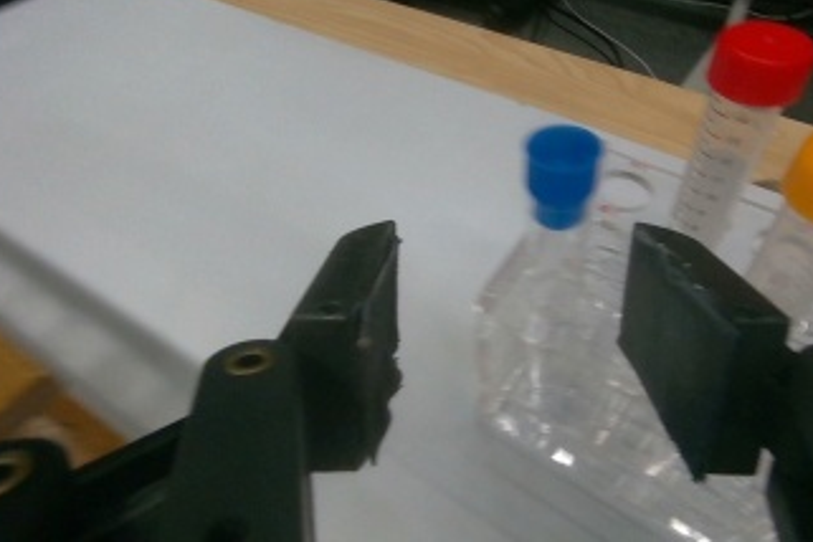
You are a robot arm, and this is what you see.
Q: Drag the blue cap at (563, 148) horizontally toward the nearest side edge of the frame. Which of its sides is at the front, left or right?
A: Right
Q: From the camera's view, can you rule out the red cap at (766, 54) being to the left of the blue cap at (563, 148)?
A: Yes
